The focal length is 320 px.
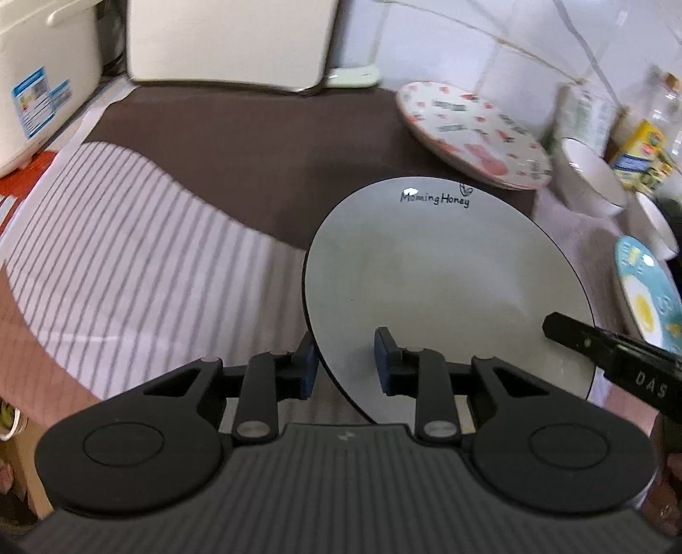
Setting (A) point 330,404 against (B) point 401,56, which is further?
(B) point 401,56

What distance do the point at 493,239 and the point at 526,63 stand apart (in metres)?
0.302

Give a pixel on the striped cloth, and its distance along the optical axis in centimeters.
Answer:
(128, 239), 19.6 centimeters

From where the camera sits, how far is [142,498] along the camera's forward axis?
0.035m

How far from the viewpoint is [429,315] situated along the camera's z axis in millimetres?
193

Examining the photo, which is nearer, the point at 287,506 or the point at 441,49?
the point at 287,506

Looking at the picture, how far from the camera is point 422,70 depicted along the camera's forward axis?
352 mm

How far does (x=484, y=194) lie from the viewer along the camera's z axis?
220 millimetres

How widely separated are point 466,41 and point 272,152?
11.26 inches

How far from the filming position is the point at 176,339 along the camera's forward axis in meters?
0.169

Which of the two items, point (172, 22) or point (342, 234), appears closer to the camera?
point (342, 234)

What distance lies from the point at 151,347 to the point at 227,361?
50 mm

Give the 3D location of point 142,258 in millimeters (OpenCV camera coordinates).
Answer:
(-140, -5, 192)

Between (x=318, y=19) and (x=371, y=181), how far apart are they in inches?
7.57

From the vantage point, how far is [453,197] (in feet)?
0.721

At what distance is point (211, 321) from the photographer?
0.180m

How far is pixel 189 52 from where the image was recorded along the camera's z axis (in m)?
0.278

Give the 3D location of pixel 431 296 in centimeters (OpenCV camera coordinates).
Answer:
(5.7, 2.0, 20.0)

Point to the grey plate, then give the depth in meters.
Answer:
[443,281], 0.206 meters
